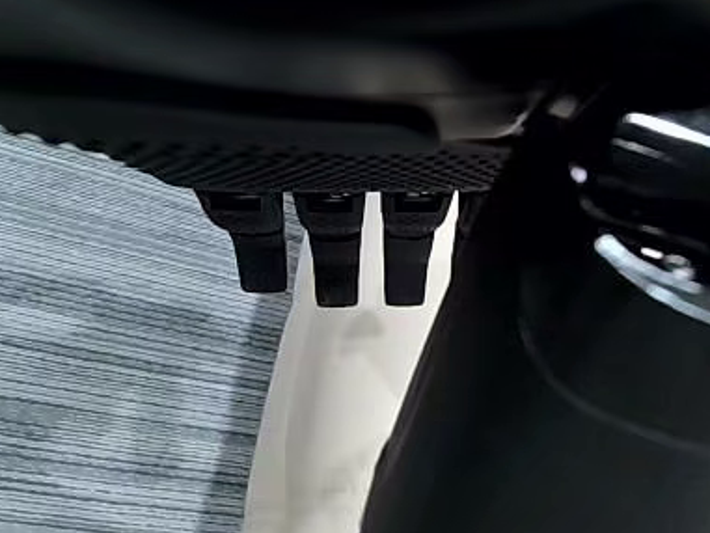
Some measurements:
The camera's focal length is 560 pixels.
(1) For the log: distance between the surface at (559, 321) and the surface at (511, 384)?
Solution: 12 mm
(2) From the camera, how far is the surface at (157, 202)?
a) 1082 mm
b) 726 mm
Solution: b) 726 mm
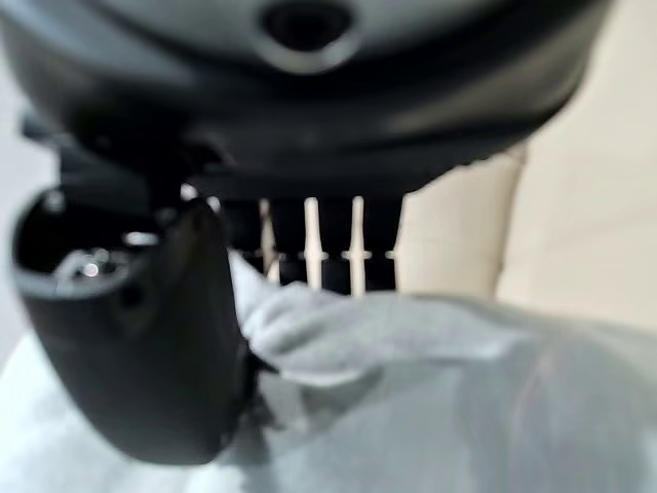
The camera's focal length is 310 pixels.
(3) For the log: distance between the surface at (329, 441) and the surface at (284, 376)?
Solution: 24 mm
(4) From the camera, how far is the surface at (329, 441)?
a) 96 mm
b) 49 mm
Solution: a) 96 mm
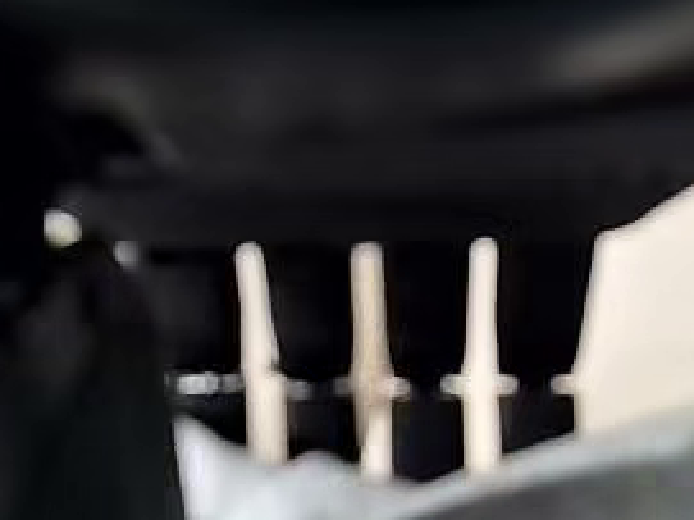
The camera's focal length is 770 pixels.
(5) For the log: distance between the surface at (1, 308) and the surface at (434, 39)?
a) 42 mm
b) 8 mm
c) 24 mm
d) 14 mm
Solution: a) 42 mm
(6) From the camera, how far is the surface at (113, 482)?
a) 76 mm
b) 40 mm
Solution: a) 76 mm
